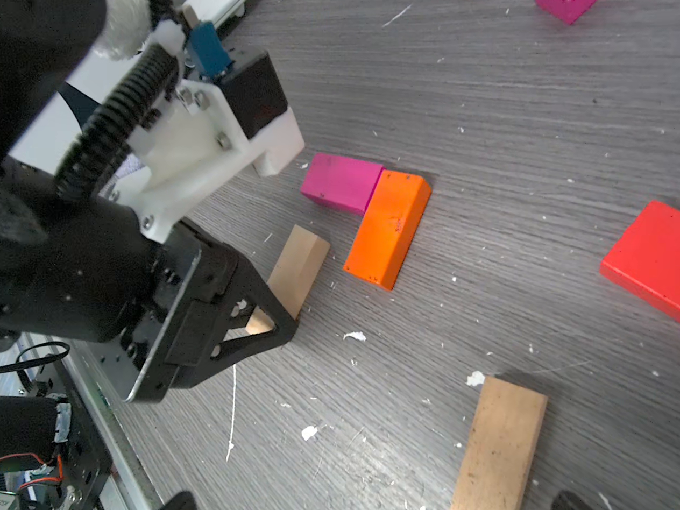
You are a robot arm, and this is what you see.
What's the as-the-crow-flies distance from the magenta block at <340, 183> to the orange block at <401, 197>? Around 1.9 inches.
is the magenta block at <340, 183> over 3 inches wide No
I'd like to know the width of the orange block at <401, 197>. I'd put it at 1.2 inches.
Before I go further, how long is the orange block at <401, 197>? Maybe 2.4 inches.
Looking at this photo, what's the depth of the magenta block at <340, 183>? The camera is 8.9 inches from the magenta block at <340, 183>.
